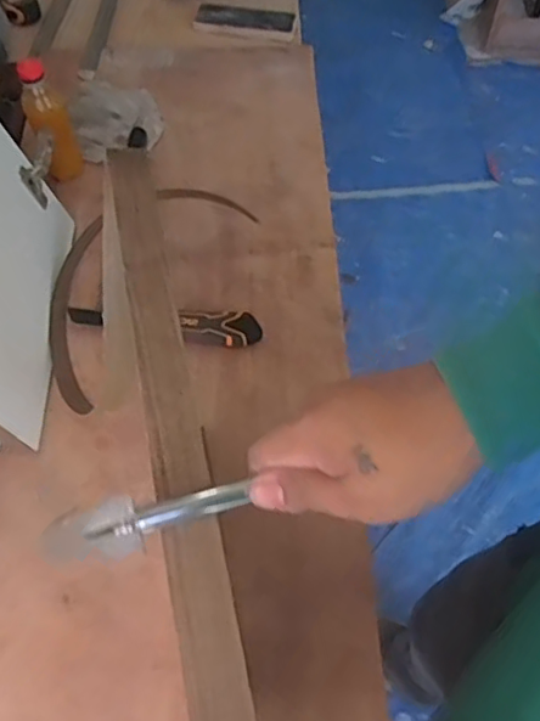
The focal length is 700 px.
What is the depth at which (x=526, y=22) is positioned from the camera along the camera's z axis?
6.959ft

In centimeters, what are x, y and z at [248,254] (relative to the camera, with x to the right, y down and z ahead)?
(-2.9, -14.5, 96.3)

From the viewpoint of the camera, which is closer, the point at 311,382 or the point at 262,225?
the point at 311,382

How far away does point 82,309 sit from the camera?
88.5 centimetres

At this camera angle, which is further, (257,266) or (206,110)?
(206,110)

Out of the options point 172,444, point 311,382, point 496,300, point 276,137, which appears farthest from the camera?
point 496,300

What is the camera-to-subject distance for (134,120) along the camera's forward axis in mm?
1075

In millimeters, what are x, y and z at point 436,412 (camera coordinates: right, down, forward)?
(77, 24, 324)

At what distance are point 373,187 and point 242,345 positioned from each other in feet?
3.738

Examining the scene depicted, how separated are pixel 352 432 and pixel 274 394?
0.522 m

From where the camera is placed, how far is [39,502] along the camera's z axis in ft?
2.474

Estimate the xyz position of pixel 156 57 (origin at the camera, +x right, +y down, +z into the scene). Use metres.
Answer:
(-0.193, -0.515, 1.197)

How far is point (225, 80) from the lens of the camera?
1.133m

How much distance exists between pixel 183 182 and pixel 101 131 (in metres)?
0.159

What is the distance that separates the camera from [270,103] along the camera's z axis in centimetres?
110.3

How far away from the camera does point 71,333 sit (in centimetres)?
87.8

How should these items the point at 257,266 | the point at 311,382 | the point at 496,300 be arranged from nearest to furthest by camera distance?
the point at 311,382 → the point at 257,266 → the point at 496,300

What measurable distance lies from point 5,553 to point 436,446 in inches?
21.96

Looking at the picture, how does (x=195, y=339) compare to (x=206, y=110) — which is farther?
(x=206, y=110)

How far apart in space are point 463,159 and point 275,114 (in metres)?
1.021

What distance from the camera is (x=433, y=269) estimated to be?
5.700 feet

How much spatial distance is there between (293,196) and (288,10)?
1.533 ft

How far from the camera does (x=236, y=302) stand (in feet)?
2.979
